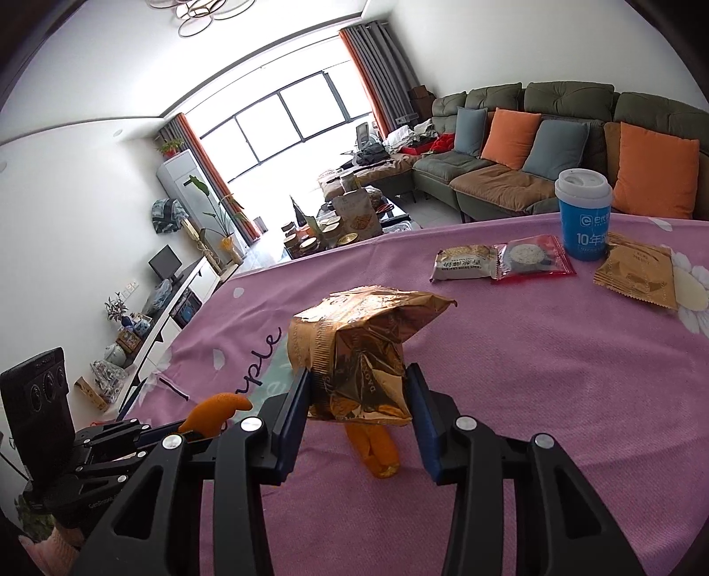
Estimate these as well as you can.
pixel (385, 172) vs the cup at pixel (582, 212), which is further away pixel (385, 172)
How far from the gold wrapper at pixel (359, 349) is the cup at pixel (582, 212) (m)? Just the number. 0.216
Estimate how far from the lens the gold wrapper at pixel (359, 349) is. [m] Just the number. 0.112
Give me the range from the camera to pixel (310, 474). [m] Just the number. 0.154
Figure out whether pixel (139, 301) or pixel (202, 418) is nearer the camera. pixel (202, 418)
